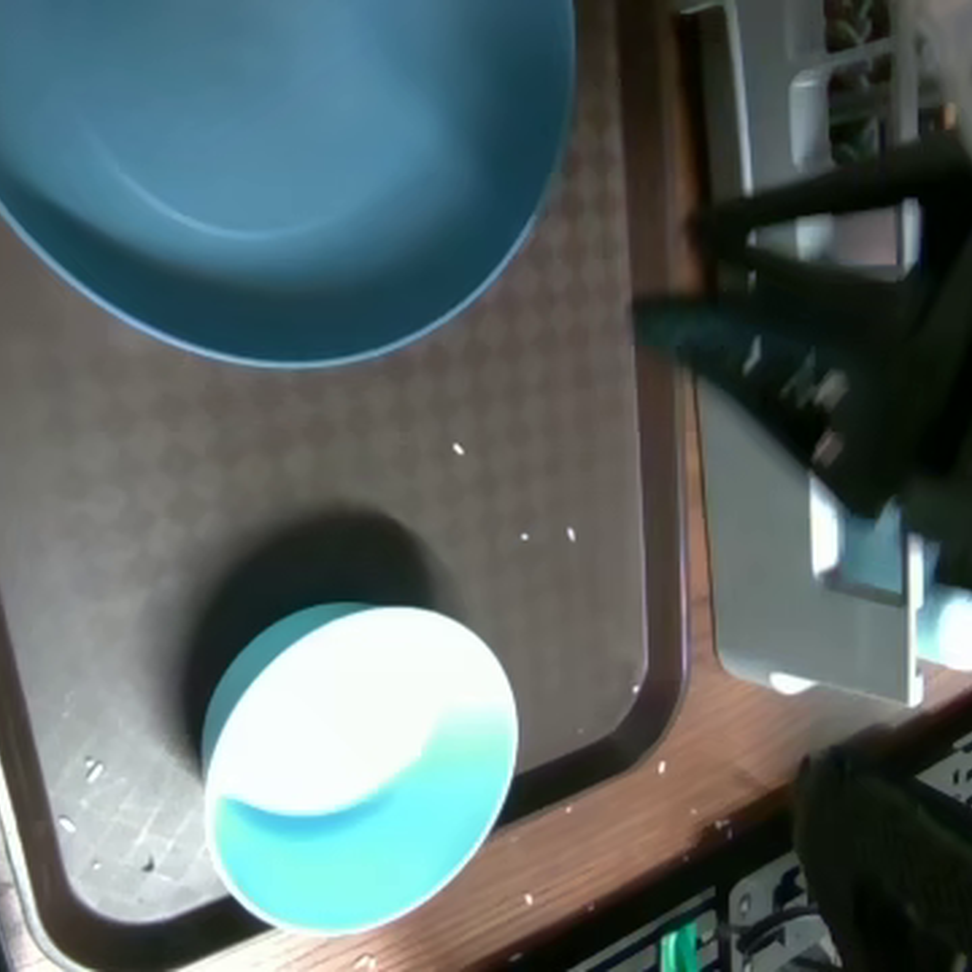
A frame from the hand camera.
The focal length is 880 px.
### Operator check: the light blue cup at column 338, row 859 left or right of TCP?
Left.

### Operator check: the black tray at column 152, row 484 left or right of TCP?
Left.

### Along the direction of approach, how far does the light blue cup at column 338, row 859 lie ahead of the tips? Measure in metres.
About 0.166 metres.

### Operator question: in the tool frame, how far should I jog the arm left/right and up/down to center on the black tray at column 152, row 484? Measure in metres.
0.079 metres to the left, 0.059 metres down.

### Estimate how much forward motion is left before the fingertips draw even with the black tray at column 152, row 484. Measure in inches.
About 7.9 inches.

